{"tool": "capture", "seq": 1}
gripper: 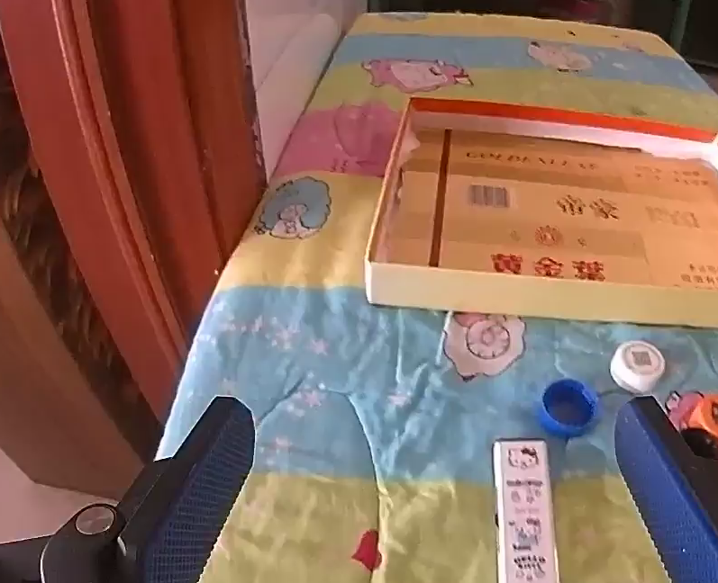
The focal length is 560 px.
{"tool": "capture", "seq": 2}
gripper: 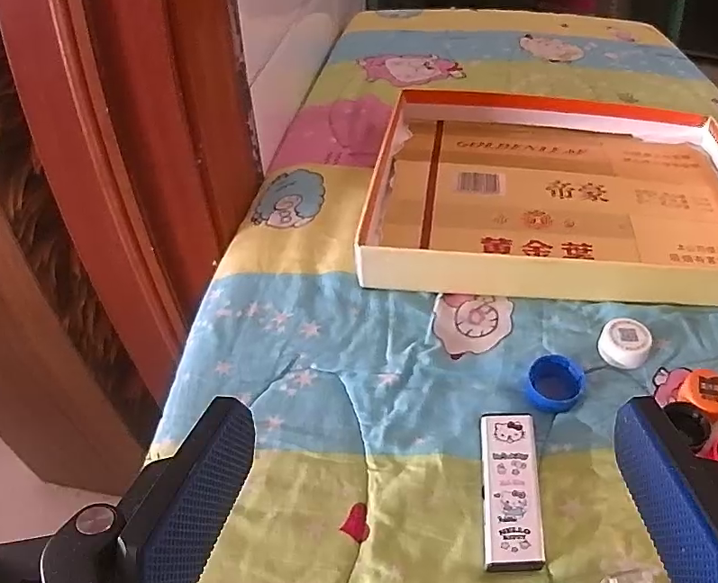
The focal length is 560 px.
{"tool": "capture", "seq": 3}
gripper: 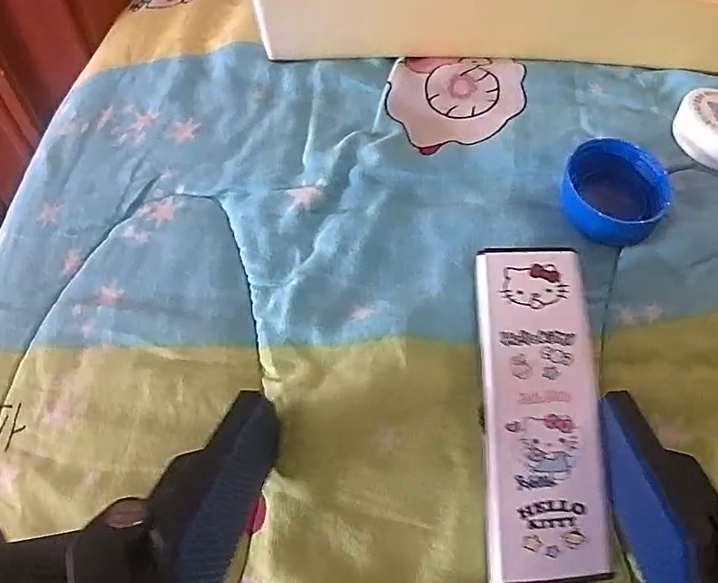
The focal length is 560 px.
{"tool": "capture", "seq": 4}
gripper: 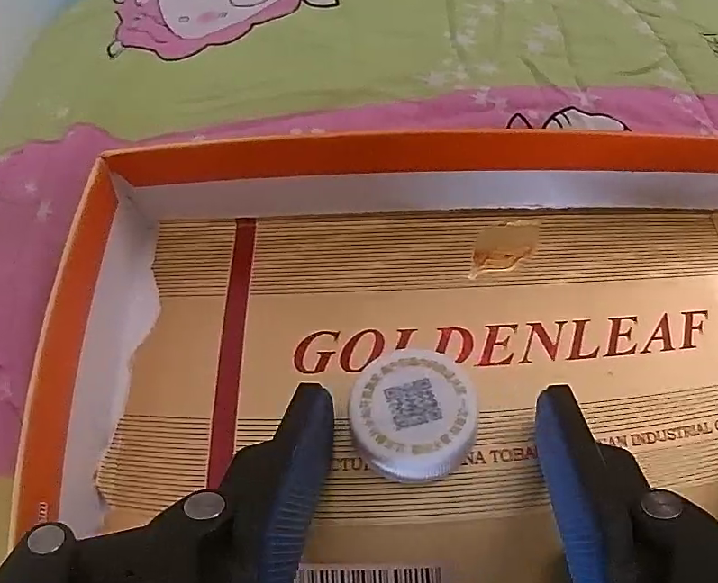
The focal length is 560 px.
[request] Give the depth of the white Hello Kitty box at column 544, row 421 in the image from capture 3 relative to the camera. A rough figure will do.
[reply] 11 cm, roughly.
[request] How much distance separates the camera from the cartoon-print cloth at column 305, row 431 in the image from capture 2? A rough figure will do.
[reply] The cartoon-print cloth at column 305, row 431 in the image from capture 2 sits about 28 cm away.
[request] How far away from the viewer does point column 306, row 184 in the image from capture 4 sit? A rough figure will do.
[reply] I'd say 15 cm.
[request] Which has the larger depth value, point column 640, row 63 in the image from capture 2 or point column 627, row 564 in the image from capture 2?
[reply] Point column 640, row 63 in the image from capture 2.
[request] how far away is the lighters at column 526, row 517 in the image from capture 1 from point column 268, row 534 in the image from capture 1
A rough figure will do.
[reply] Around 12 cm.
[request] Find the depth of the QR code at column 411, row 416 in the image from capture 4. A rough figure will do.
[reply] Roughly 12 cm from the viewpoint.
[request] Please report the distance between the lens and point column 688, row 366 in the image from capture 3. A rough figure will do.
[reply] The depth is 12 cm.
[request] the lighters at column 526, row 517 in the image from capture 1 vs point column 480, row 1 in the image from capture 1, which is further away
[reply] Probably point column 480, row 1 in the image from capture 1.
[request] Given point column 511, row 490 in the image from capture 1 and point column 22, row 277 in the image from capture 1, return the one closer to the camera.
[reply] point column 511, row 490 in the image from capture 1
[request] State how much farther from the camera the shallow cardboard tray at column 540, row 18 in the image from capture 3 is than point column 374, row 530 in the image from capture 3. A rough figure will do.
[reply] 6 cm behind.
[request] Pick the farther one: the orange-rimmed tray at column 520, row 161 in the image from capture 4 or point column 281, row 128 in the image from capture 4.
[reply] Point column 281, row 128 in the image from capture 4 is more distant.
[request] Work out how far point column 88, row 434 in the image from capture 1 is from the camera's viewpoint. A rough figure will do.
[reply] It's 62 cm away.
